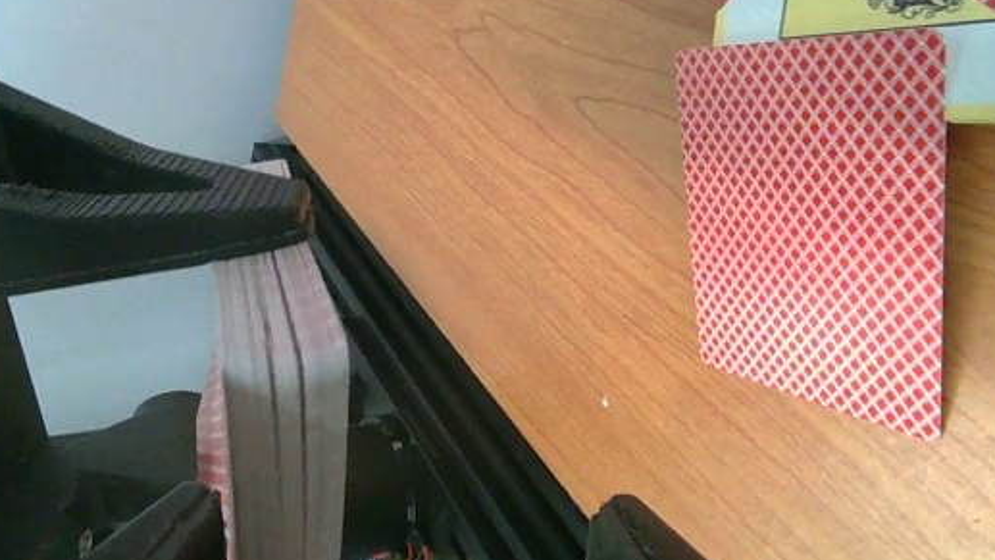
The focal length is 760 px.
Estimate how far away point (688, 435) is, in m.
0.220
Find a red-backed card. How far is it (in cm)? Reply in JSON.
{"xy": [816, 135], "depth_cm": 16.3}
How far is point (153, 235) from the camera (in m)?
0.107
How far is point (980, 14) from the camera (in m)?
0.134
